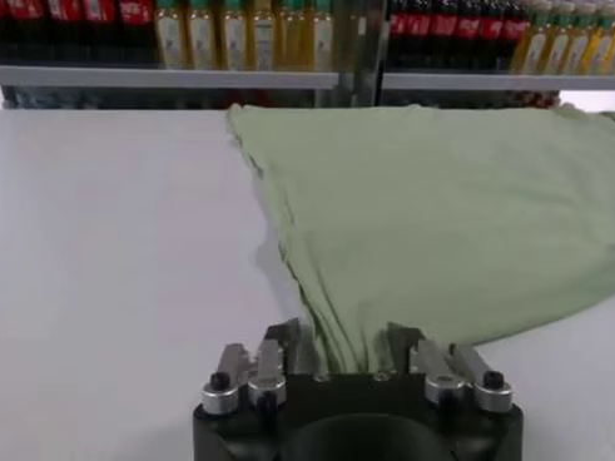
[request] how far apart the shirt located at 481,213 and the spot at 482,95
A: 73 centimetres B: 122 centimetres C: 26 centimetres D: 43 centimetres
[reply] B: 122 centimetres
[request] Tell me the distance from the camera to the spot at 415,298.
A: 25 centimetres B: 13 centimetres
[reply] A: 25 centimetres
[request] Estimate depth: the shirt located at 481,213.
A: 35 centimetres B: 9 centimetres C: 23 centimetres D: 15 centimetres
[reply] A: 35 centimetres
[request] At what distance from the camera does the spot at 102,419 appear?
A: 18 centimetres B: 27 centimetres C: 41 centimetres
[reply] A: 18 centimetres
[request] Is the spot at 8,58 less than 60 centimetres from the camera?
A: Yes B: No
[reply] B: No
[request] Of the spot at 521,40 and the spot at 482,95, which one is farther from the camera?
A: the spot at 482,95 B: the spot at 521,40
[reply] A: the spot at 482,95
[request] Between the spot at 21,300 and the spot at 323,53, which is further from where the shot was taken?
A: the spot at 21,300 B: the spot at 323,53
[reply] B: the spot at 323,53
